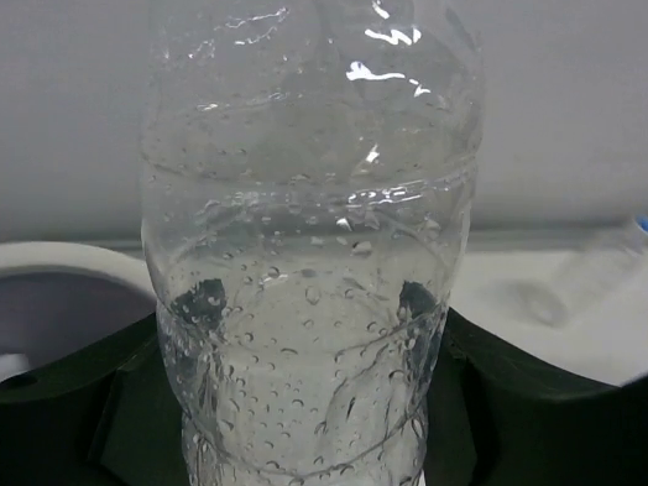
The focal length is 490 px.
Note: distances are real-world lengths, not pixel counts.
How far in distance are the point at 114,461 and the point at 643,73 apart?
74.1 cm

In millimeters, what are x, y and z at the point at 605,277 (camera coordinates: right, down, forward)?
(369, 45, 627)

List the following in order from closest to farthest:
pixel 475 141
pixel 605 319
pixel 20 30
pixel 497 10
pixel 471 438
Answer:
pixel 471 438
pixel 20 30
pixel 497 10
pixel 475 141
pixel 605 319

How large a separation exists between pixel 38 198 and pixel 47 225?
52 millimetres

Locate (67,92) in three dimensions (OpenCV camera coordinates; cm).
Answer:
(-26.1, -15.4, 48.9)

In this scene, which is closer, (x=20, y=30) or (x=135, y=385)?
(x=135, y=385)

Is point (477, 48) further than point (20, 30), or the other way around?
point (477, 48)

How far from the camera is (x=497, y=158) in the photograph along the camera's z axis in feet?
2.278

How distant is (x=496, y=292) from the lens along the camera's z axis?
2.377 feet

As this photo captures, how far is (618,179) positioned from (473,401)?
869 mm

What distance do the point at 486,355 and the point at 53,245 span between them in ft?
1.010

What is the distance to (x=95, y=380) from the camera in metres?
0.074

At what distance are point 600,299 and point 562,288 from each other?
0.175 ft

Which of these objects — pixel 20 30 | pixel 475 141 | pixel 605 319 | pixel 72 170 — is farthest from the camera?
pixel 605 319

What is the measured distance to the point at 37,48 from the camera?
1.467 feet

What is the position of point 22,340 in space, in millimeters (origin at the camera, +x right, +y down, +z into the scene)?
(-228, 74, 369)

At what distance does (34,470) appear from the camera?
0.058 metres

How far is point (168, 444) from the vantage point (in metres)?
0.102

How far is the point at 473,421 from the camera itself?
7.0cm

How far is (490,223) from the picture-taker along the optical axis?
82.4cm

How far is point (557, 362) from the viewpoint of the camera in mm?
676

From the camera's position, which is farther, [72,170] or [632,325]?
[632,325]

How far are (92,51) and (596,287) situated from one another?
2.183 ft
